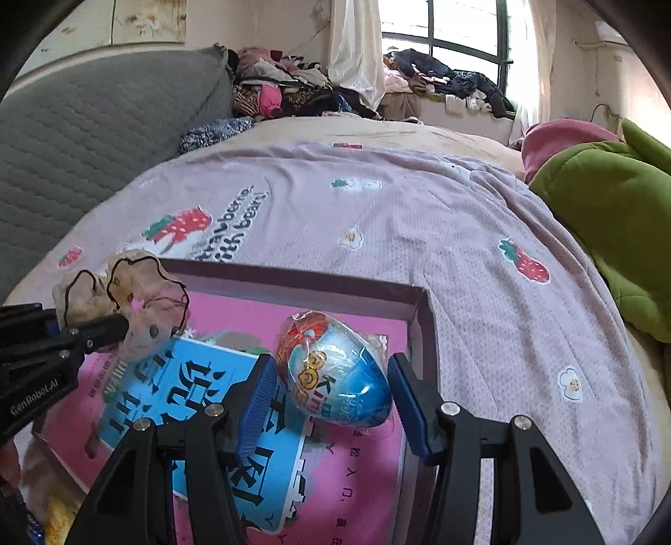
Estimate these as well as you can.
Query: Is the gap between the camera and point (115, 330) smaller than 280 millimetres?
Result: yes
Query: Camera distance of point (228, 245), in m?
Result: 0.269 metres
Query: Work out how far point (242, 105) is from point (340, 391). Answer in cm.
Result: 160.9 centimetres
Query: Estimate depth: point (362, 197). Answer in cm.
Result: 33.3 centimetres
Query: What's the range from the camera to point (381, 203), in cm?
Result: 32.0 centimetres
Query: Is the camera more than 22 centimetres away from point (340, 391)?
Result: no
